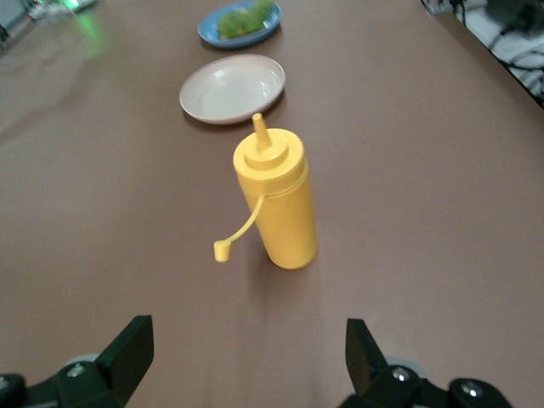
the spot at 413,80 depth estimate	0.563 metres.
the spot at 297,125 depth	0.542 metres.
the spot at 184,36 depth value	0.813 metres.
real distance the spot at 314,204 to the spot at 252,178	0.189 metres.
